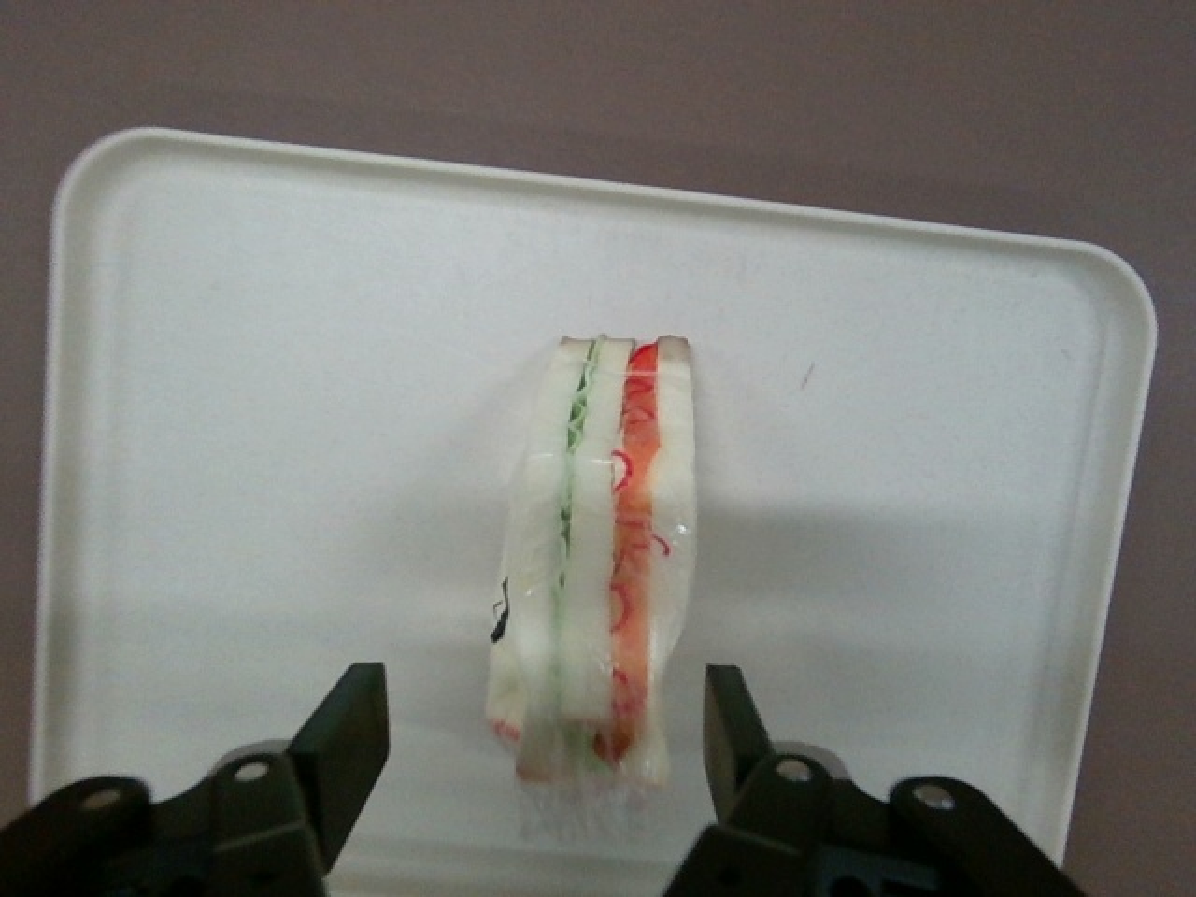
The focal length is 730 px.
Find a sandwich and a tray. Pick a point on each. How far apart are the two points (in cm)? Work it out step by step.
Sandwich: at (593, 569), depth ≈ 17.8 cm
Tray: at (245, 393), depth ≈ 25.3 cm
Gap in the image plane ≈ 13.3 cm
Depth gap = 25.3 − 17.8 = 7.5 cm
Total distance = √(gap in the image plane² + depth gap²) = √(13.3² + 7.5²) = 15.3 cm
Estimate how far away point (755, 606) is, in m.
0.267
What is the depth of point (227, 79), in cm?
24.5
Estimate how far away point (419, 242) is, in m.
0.250
